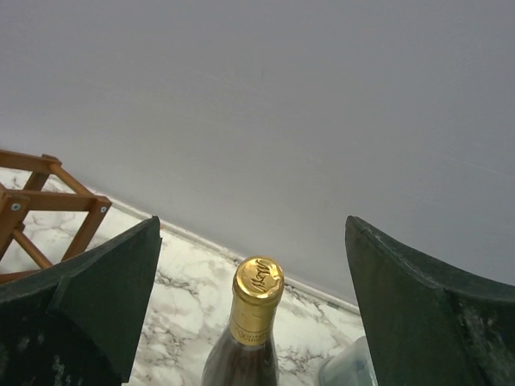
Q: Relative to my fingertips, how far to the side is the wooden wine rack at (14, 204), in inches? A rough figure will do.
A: 9 inches left
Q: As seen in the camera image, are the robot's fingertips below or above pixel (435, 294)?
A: above
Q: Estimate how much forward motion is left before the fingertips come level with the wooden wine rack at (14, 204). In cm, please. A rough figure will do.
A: approximately 11 centimetres
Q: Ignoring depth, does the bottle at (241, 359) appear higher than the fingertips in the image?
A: no
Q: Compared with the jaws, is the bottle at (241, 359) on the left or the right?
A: left
